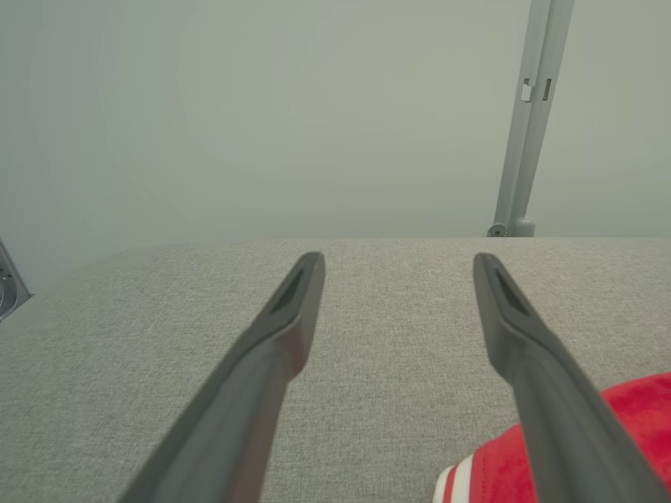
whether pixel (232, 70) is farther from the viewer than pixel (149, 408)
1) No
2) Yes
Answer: 2)
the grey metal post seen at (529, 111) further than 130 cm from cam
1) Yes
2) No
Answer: 2)
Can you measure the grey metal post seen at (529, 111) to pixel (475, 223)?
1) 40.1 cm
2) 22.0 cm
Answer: 2)
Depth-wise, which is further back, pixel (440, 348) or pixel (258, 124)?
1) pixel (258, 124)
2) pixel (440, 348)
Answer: 1)
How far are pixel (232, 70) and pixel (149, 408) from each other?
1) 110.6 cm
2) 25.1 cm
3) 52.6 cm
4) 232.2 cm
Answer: 3)
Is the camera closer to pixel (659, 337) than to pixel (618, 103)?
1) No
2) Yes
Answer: 2)
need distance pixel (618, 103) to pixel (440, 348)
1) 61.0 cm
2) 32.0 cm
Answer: 1)
